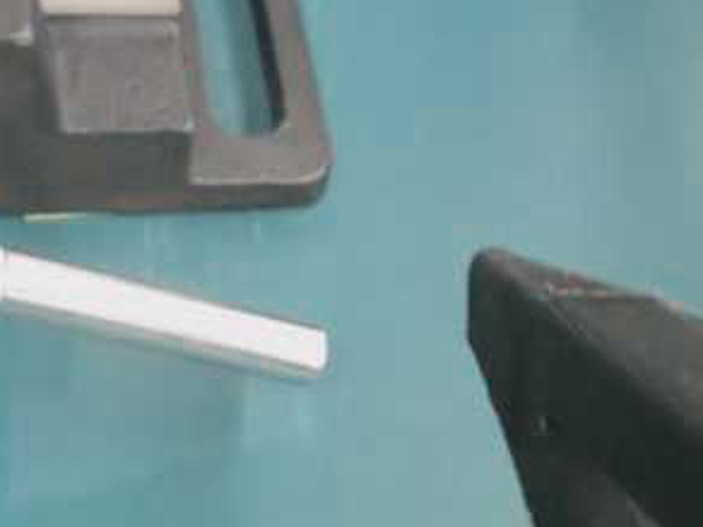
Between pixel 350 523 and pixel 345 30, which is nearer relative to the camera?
pixel 350 523

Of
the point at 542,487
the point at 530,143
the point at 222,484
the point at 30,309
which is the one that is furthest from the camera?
the point at 530,143

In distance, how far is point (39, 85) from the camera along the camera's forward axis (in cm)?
28.8

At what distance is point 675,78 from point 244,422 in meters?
0.15

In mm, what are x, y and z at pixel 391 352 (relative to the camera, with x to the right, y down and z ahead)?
(8, 18, 315)

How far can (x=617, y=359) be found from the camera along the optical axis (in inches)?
4.95

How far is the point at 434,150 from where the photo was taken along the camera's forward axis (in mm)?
352

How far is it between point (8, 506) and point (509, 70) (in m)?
0.17

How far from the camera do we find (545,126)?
0.36m

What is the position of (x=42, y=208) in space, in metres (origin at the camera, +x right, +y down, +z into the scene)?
(-0.064, -0.011, 0.315)

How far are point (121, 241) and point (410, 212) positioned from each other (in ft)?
0.21

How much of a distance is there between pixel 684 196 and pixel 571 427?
0.23m

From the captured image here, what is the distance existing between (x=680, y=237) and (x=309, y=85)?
89mm

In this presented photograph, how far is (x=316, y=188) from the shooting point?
33.0cm

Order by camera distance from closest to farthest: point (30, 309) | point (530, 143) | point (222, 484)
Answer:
point (30, 309) < point (222, 484) < point (530, 143)

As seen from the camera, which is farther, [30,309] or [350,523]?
[350,523]

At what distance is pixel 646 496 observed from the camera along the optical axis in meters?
0.12

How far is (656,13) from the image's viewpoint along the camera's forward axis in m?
0.40

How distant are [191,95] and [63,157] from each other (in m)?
0.04

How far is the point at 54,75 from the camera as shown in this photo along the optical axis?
11.65 inches

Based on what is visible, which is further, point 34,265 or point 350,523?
point 350,523

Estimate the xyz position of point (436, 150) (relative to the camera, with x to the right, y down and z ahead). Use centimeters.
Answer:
(1.9, -2.6, 35.2)

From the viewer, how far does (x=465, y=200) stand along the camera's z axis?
13.55 inches
